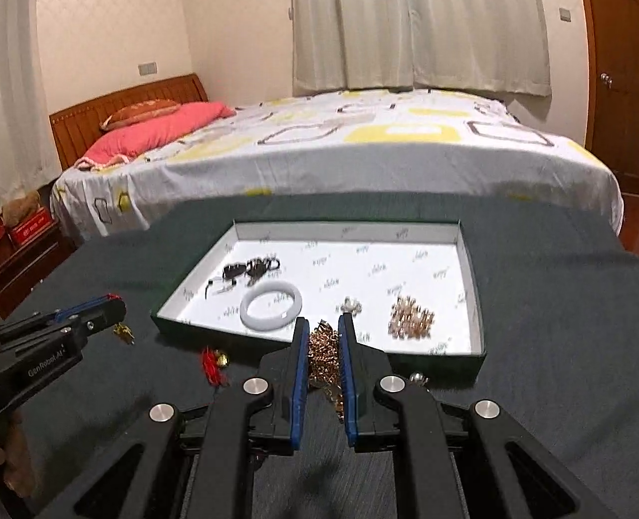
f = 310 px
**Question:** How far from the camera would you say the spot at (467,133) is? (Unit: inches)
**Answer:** 23.5

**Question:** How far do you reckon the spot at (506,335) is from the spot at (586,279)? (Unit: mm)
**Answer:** 160

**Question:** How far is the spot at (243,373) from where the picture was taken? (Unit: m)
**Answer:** 0.263

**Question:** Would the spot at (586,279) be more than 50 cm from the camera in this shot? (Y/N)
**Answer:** N

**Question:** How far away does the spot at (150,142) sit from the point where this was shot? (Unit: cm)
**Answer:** 115.1

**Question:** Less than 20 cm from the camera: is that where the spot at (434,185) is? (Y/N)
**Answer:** N

